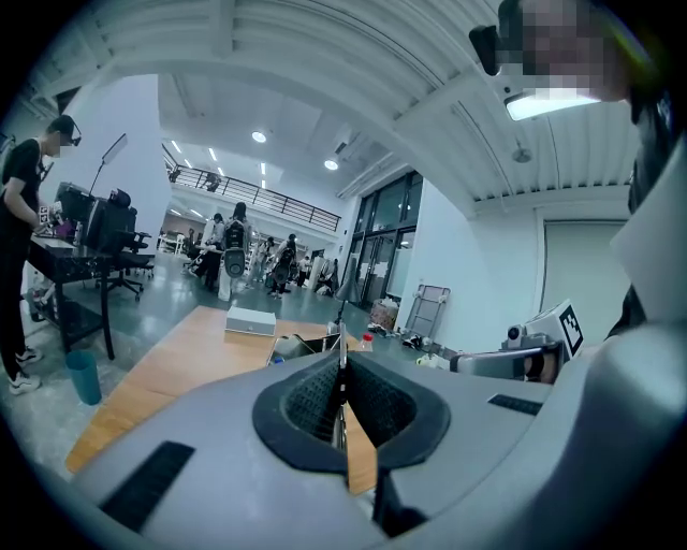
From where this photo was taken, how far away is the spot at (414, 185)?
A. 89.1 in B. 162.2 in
B.
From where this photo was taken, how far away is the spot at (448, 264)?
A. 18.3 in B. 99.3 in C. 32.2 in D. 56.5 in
B.
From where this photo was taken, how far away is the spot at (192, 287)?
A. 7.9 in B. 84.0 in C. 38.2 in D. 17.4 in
B.
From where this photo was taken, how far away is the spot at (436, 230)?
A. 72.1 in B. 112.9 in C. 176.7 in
B.
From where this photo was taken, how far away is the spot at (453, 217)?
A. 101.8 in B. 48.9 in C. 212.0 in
A.
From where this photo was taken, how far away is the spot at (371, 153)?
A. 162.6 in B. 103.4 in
A.
